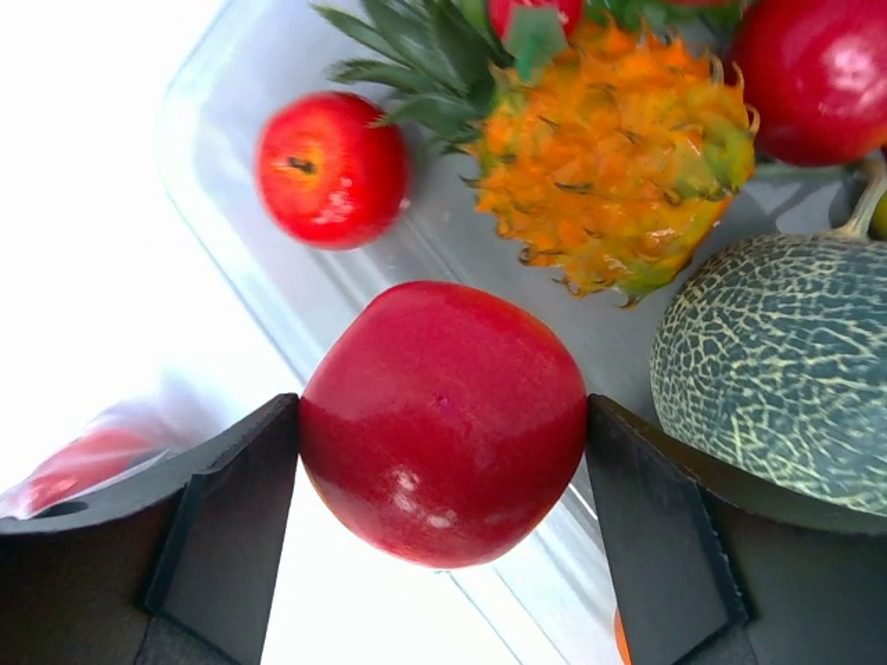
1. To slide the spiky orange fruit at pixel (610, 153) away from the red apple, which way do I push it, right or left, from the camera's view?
right
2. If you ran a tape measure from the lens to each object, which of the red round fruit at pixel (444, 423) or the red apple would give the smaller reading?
the red round fruit
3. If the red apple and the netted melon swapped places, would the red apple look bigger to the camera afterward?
yes
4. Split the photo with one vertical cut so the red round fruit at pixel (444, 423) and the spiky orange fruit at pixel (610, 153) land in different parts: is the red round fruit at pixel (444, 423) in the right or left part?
left
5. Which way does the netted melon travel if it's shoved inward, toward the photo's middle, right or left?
left
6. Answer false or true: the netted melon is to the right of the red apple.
true
